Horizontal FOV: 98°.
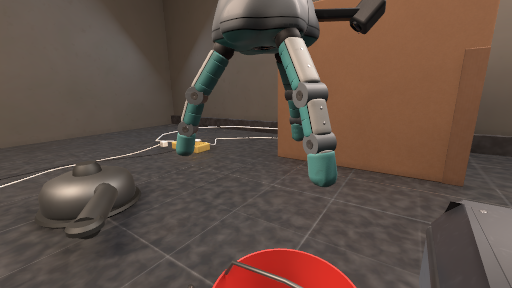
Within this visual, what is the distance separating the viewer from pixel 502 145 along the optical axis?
4.967ft

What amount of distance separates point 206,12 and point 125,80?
135.1cm

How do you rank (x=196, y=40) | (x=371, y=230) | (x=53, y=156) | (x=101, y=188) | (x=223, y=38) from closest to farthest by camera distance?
1. (x=223, y=38)
2. (x=371, y=230)
3. (x=101, y=188)
4. (x=53, y=156)
5. (x=196, y=40)

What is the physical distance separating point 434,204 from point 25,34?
339.1 cm

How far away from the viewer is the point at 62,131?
241.9 centimetres

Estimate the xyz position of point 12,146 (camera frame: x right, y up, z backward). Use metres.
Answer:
(-2.312, -0.024, -2.123)

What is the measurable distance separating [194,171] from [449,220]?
3.882 feet

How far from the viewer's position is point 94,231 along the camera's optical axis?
0.611 m

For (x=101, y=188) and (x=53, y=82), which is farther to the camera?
(x=53, y=82)

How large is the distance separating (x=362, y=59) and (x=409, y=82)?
255mm

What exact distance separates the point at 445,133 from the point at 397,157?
0.229 meters

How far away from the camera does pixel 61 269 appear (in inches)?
23.76

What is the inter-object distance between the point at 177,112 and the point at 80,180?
9.088 ft

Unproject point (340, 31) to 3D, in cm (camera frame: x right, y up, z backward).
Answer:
(46.1, 61.4, -122.1)

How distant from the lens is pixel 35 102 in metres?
2.220

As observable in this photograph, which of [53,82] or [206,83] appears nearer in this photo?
[206,83]

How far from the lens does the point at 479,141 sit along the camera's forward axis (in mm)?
1574

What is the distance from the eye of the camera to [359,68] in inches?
47.43

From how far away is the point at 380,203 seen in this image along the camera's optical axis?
3.015ft

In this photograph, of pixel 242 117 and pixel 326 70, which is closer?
pixel 326 70

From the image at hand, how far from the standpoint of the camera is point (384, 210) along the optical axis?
86.5 centimetres

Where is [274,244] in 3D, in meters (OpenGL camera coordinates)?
(0.057, -0.308, -0.685)

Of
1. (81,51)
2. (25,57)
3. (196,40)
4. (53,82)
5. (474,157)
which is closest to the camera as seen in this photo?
(474,157)
